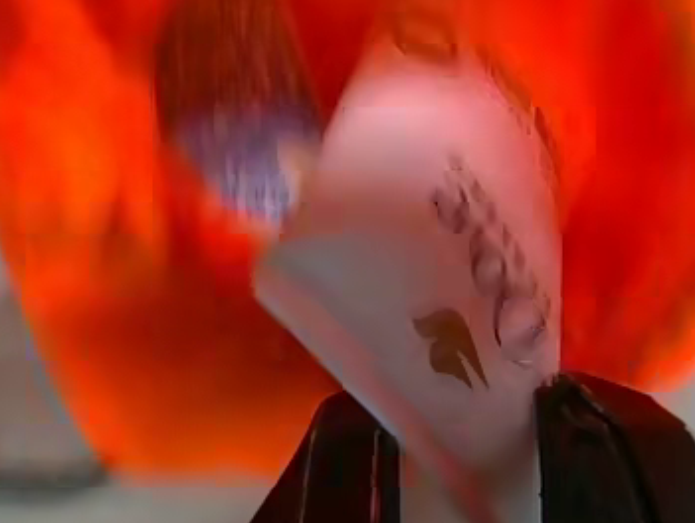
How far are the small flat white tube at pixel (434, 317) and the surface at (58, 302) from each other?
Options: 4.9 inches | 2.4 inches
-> 2.4 inches
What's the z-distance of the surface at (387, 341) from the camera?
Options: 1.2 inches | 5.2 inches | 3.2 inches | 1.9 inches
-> 3.2 inches
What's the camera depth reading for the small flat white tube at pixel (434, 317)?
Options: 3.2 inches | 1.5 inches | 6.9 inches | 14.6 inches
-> 3.2 inches
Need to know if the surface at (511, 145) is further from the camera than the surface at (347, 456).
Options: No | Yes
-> Yes
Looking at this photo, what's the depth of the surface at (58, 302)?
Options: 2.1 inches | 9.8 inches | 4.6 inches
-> 4.6 inches
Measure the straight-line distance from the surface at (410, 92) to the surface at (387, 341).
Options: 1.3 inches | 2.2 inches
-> 1.3 inches
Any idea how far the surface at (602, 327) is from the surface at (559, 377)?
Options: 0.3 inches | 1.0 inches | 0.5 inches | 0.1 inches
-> 1.0 inches
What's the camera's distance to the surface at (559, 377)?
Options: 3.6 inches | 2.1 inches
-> 3.6 inches
